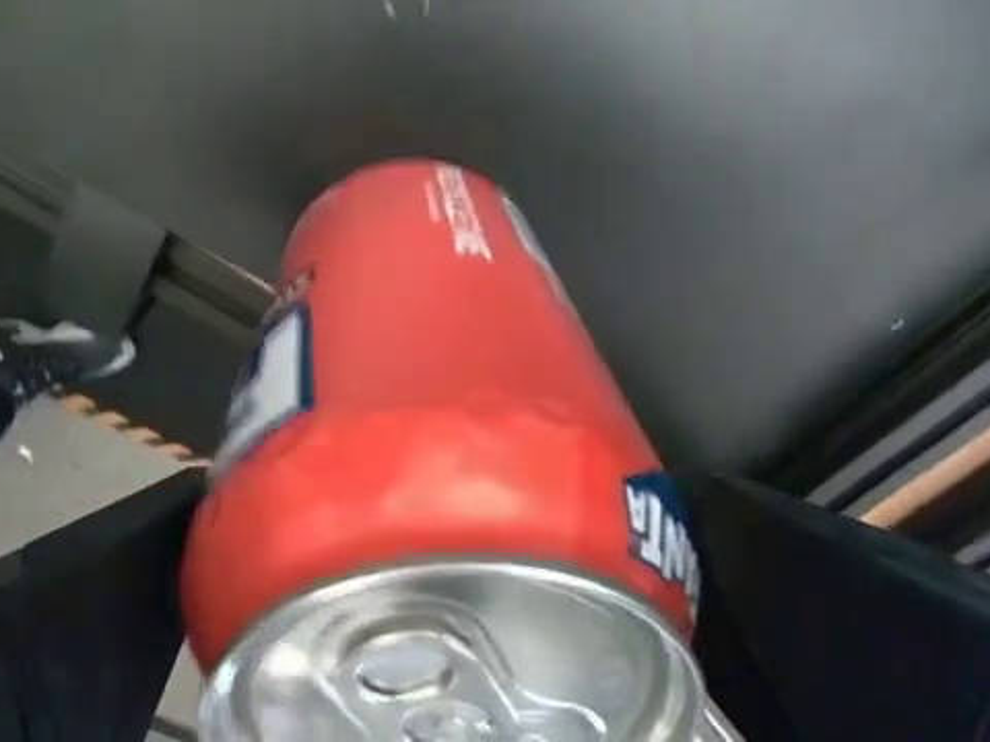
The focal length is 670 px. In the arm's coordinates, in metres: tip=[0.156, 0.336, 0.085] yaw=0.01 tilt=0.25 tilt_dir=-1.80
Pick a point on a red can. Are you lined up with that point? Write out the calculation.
Red can: at (446, 495)
Going straight down, the gripper lands at: (461, 488)
Gap right in the image ~ -0.004 m
Gap up in the image ~ 0.027 m
Image right, in the arm's axes = (cos(yaw), sin(yaw)) = (cos(0.01), sin(0.01)) = (1.000, 0.010)
Image up, in the arm's axes = (-sin(yaw), cos(yaw)) = (-0.010, 1.000)
Move = gap right * image right + gap up * image up = -0.004 * (1.000, 0.010) + 0.027 * (-0.010, 1.000) = (-0.004, 0.027) m
Target = tip + move = (0.156, 0.336) + (-0.004, 0.027) = (0.152, 0.363) m
Length of the move = sqrt((-0.004)**2 + 0.027**2) = 0.027 m
Lined up (within 0.02 m)? 0.027 >= 0.02, so no
